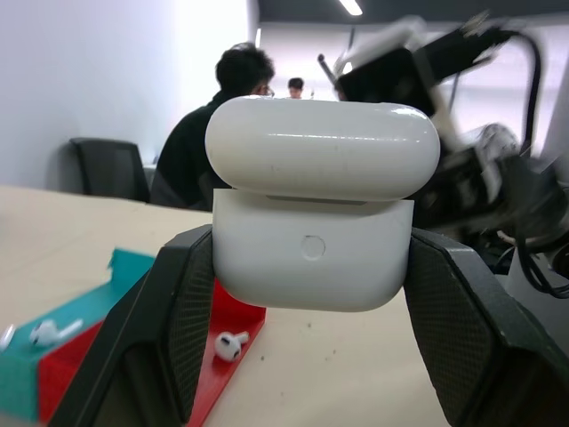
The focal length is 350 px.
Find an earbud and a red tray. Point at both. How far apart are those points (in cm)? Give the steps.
Earbud: pixel (228, 342), depth ~ 30.9 cm
Red tray: pixel (218, 374), depth ~ 29.0 cm
Difference in the image plane ~ 2.0 cm
Depth difference = 30.9 - 29.0 = 1.9 cm
Total distance = sqrt(difference in the image plane**2 + depth difference**2) = sqrt(2.0**2 + 1.9**2) = 2.8 cm
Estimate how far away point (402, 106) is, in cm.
8.3
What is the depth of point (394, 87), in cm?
17.9
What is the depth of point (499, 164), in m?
0.169
